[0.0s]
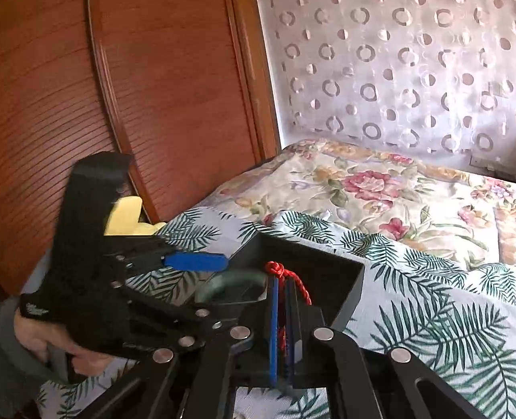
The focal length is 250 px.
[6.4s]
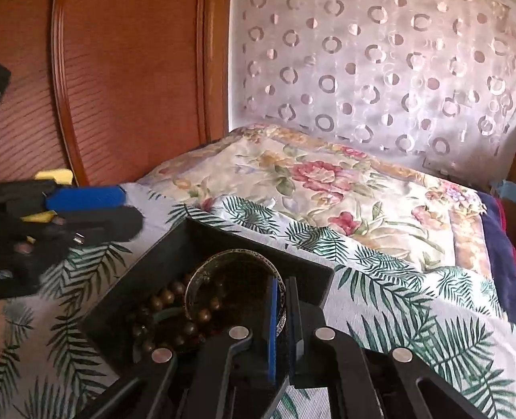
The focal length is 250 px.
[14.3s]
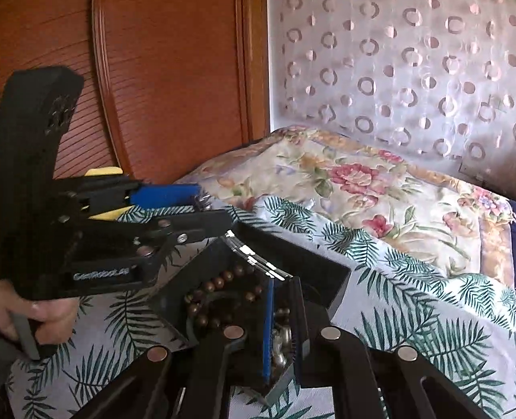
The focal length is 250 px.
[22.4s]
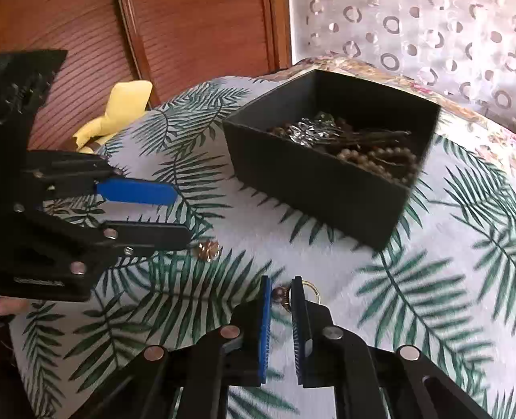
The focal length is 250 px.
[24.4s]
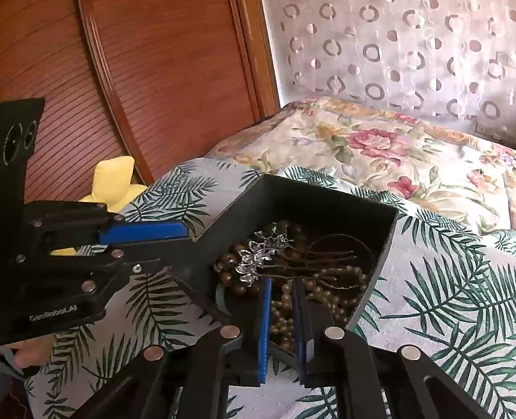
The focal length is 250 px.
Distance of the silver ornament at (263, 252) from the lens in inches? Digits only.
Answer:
8.4
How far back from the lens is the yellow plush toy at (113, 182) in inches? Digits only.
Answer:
21.7
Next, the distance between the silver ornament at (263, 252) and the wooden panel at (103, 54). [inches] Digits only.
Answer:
33.7
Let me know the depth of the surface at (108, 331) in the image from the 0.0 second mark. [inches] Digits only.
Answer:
4.0
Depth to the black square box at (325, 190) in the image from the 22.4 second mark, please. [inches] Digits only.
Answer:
5.4
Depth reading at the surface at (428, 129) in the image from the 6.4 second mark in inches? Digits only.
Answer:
55.7
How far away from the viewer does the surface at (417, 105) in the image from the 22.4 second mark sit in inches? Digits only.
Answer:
6.4
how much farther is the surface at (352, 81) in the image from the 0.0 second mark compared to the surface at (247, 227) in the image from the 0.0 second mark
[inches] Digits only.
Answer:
49.5
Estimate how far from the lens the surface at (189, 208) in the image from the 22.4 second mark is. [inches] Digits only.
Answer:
7.5
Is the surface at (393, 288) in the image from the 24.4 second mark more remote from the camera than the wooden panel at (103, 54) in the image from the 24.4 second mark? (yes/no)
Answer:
no
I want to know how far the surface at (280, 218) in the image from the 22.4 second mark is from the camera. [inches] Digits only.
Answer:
6.7
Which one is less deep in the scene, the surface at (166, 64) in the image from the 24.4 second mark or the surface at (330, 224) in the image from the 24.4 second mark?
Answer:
surface at (330, 224) in the image from the 24.4 second mark
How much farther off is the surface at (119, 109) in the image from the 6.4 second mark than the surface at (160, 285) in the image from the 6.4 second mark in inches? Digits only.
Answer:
23.5
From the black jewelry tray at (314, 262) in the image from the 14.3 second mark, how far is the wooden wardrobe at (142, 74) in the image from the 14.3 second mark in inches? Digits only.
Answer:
36.0
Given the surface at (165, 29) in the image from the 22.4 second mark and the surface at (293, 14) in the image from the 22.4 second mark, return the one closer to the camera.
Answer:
surface at (165, 29) in the image from the 22.4 second mark
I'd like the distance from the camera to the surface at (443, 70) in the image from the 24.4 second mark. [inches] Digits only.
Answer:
44.9
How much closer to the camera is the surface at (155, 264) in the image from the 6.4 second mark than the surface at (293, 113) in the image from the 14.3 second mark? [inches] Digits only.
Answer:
76.5
